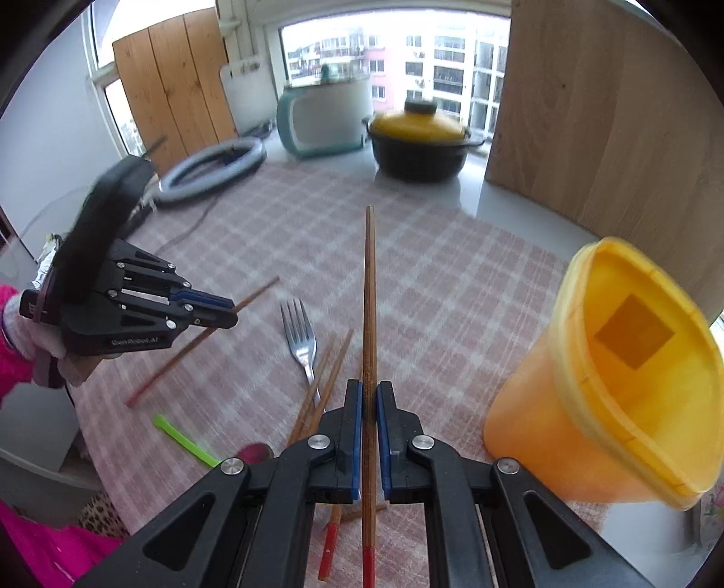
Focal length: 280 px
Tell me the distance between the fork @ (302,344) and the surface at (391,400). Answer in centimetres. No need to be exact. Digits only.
15
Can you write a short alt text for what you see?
A gripper holds a wooden stick above a checked tablecloth scattered with utensils, beside a tipped yellow container.
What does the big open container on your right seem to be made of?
Yellow plastic
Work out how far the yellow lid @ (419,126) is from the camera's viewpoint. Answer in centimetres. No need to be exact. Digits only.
32
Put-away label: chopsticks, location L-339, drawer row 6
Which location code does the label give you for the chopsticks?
Location L-339
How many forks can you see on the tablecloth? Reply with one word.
One
